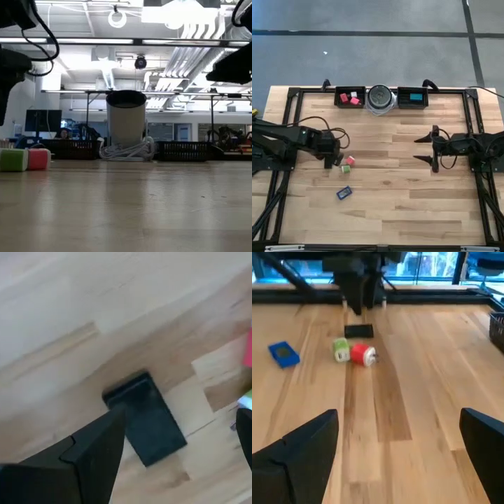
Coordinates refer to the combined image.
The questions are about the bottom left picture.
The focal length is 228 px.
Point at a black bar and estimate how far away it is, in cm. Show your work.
Location: (146, 423)
Edge pixels: (124, 382), (167, 455)
Size in the image = sqrt((167 - 124)^2 + (455 - 382)^2) = 85 px
Physical size ≈ 6.3 cm
Distance = focal length * physical size / size in the image = 228 * 6.3 / 85 = 16.9 cm
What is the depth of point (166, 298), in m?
0.163
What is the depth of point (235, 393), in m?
0.186
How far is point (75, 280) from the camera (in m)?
0.151
